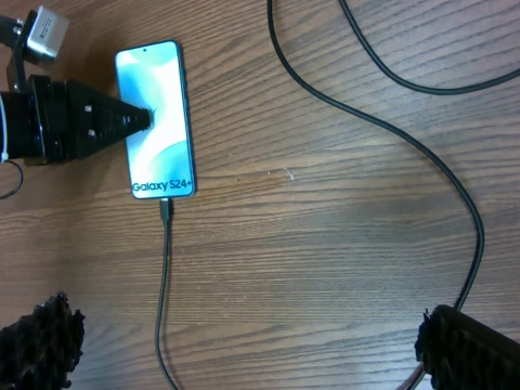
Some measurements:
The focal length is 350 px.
How far across, left or right, is the phone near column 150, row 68 from the jaws?
Left: 11.4 cm.

By how much should the gripper move forward to bring its tips level with the phone?
About 30.9 cm.

Up or down, going by the wrist camera, to point the end effector at the phone?
Up.

